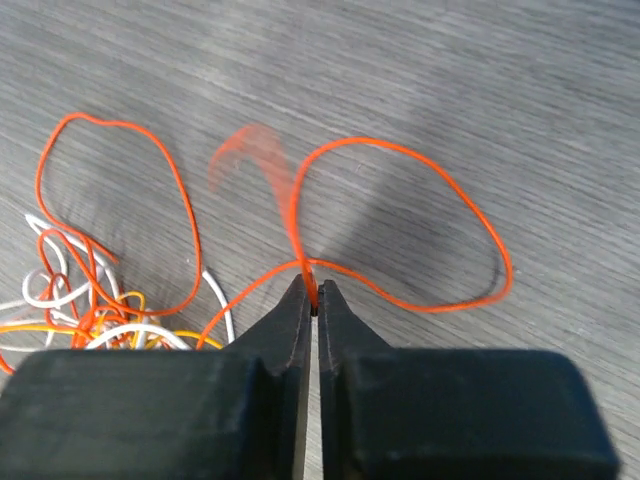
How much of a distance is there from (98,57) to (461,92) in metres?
0.167

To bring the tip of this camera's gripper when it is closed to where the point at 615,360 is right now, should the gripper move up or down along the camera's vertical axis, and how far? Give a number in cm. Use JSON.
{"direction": "down", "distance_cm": 2.3}

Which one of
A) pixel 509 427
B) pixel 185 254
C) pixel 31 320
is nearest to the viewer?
pixel 509 427

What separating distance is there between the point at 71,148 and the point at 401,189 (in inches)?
6.62

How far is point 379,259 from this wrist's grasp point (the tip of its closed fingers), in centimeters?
2.8

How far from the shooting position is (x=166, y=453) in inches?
1.17

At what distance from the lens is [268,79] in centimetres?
15.9

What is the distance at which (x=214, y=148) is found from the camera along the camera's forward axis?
0.561ft

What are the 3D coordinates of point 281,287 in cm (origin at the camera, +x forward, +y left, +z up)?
(16.9, 1.7, -2.1)

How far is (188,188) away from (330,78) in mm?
80

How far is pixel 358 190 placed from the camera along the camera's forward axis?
153mm

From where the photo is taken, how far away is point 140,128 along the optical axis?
0.597 ft

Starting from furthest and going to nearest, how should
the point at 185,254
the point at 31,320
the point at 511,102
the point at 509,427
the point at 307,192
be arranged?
the point at 31,320 → the point at 185,254 → the point at 307,192 → the point at 511,102 → the point at 509,427

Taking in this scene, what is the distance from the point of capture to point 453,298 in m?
0.146

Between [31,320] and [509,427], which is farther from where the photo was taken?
[31,320]

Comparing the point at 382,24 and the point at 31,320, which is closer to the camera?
the point at 382,24

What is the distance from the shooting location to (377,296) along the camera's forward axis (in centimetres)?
15.6

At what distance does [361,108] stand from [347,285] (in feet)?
0.227

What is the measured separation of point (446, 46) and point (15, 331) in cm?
27.4

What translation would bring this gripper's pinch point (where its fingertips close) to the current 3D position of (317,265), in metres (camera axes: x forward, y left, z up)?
(0.013, -0.001, 0.007)

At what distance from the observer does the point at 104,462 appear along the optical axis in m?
0.029

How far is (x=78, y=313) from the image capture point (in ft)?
0.670

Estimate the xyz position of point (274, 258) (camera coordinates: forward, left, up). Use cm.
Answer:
(16.9, 2.0, -0.8)

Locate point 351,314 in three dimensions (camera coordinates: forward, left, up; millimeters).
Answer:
(105, -8, -20)

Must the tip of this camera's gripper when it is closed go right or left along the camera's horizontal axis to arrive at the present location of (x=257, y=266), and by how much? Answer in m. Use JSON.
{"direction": "left", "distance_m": 0.025}

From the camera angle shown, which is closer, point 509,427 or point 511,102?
point 509,427

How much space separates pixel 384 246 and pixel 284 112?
67 mm
